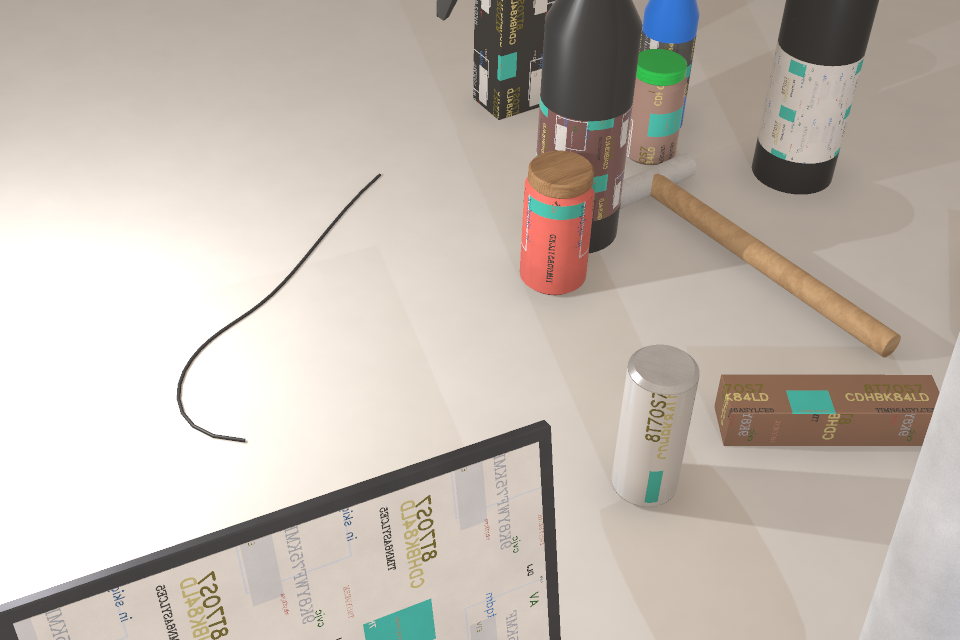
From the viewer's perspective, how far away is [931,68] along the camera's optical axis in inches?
58.76

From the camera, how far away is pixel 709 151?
4.386 feet

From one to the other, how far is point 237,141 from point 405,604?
741 mm

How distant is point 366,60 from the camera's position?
1.48 metres

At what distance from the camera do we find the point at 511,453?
71.8cm

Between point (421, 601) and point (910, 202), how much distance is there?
789 mm

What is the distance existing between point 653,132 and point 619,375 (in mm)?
341

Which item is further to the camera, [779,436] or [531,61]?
[531,61]

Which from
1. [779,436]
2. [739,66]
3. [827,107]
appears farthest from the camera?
[739,66]

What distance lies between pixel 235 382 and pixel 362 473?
0.16 meters

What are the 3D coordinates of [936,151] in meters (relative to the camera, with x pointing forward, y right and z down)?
(1.347, 0.520, -0.192)

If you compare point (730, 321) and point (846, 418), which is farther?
point (730, 321)

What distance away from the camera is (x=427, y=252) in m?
1.19

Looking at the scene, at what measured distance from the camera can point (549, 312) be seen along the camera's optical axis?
112.1 centimetres

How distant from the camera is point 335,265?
1.17 m

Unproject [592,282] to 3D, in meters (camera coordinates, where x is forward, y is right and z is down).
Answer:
(1.156, 0.110, -0.037)

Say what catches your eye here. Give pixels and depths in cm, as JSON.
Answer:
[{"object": "can", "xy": [654, 424], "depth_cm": 87.7}, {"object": "jar", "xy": [657, 106], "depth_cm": 125.7}]

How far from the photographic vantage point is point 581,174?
1067 millimetres
